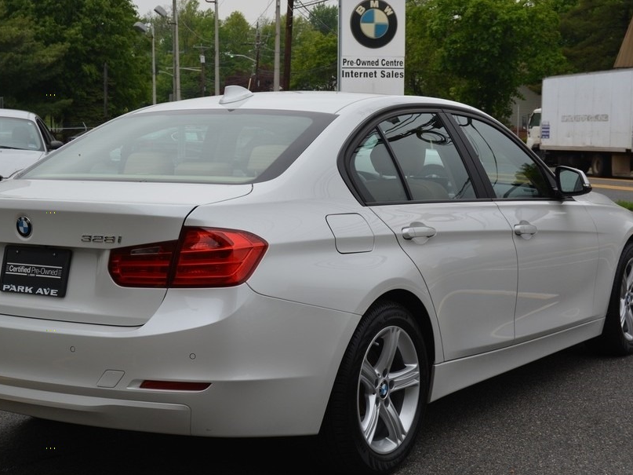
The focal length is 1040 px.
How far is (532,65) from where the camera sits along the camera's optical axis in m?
59.4

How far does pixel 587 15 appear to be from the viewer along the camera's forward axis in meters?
63.6

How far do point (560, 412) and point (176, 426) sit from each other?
7.96 ft

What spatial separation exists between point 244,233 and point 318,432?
0.81 meters

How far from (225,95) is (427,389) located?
1.67 m

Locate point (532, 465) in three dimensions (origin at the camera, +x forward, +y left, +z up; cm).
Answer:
(438, -91, -95)

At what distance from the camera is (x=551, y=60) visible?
59419 mm

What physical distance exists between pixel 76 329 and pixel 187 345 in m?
0.42

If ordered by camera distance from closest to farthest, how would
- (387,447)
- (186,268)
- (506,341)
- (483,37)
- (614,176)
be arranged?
(186,268) < (387,447) < (506,341) < (614,176) < (483,37)

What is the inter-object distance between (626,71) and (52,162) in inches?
1213

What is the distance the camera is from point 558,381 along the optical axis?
5.97m

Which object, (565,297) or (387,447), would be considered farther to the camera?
(565,297)

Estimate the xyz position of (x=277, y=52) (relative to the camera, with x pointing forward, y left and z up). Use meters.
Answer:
(39.92, 1.51, 7.12)

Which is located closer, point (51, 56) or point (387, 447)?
point (387, 447)

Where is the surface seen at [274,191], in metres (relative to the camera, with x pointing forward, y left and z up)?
(3.88, 0.16, 0.17)

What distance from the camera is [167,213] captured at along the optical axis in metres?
3.59

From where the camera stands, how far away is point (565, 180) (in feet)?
19.3

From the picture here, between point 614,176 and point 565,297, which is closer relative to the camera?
point 565,297

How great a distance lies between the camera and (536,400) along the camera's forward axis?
5.52m

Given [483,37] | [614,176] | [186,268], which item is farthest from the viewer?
[483,37]

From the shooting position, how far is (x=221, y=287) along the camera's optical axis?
3.53 metres

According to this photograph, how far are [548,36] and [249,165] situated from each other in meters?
58.1

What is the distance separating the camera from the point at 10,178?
4.57m
